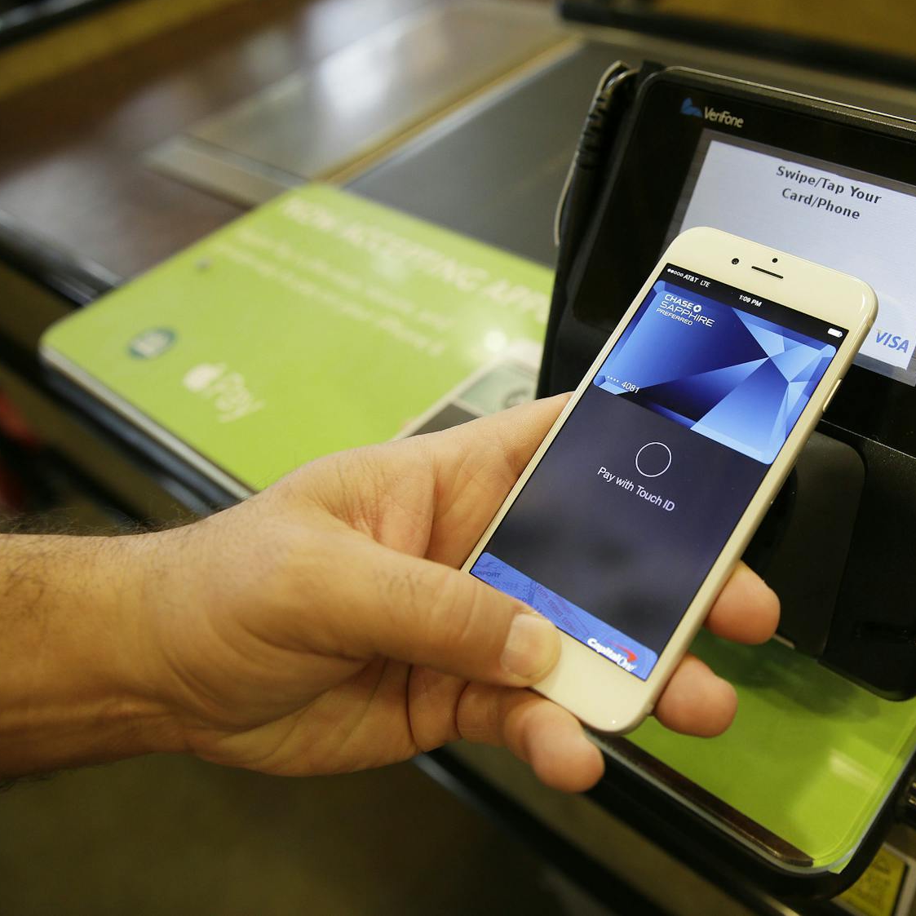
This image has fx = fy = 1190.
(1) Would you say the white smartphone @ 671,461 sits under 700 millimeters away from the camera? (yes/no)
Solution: Yes
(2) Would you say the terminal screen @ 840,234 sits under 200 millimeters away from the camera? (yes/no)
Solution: No
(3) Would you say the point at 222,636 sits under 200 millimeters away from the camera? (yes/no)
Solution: No
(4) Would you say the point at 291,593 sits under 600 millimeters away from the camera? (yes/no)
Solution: Yes
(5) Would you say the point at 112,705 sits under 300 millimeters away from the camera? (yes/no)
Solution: No
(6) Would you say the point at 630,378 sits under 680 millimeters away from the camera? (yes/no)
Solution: Yes
